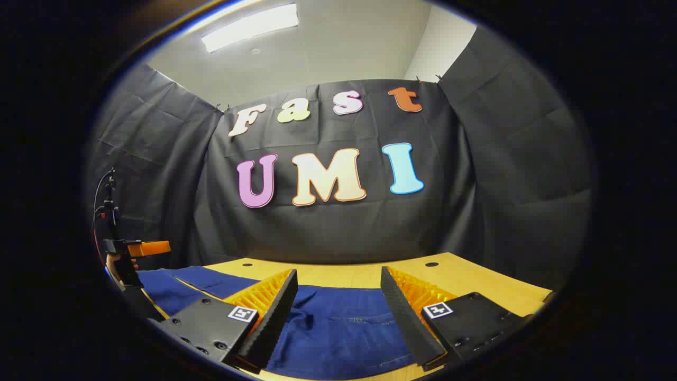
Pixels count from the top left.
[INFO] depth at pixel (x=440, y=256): 23.7 inches.
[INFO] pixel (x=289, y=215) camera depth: 37.6 inches.
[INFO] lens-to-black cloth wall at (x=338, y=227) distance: 35.2 inches.
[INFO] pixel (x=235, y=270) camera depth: 24.1 inches.
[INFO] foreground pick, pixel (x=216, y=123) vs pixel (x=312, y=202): Pixel (x=312, y=202).
